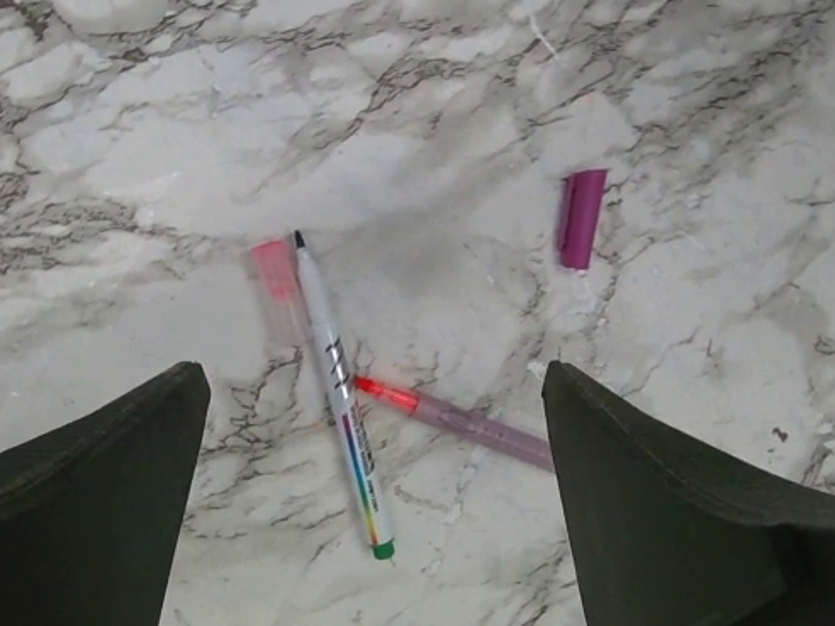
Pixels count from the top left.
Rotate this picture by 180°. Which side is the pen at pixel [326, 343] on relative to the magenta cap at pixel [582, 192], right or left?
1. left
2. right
2
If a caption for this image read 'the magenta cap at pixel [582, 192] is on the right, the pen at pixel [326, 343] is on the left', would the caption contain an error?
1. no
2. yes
1
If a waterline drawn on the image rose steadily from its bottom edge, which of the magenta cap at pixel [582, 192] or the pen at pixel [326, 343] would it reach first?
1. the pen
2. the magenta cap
1
